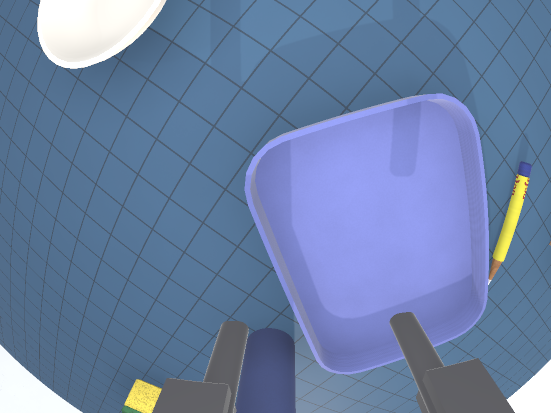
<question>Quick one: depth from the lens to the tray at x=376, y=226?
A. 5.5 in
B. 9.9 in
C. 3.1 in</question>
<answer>A. 5.5 in</answer>
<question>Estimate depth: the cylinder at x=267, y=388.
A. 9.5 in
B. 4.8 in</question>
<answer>B. 4.8 in</answer>
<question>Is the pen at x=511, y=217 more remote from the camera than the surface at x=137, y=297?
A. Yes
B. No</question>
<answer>B. No</answer>
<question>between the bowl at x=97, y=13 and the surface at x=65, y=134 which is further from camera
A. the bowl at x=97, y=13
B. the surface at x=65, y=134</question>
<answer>B. the surface at x=65, y=134</answer>
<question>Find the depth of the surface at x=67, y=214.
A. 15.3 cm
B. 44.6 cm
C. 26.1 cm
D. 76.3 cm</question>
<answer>A. 15.3 cm</answer>
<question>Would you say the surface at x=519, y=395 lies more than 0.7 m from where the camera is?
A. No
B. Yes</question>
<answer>A. No</answer>
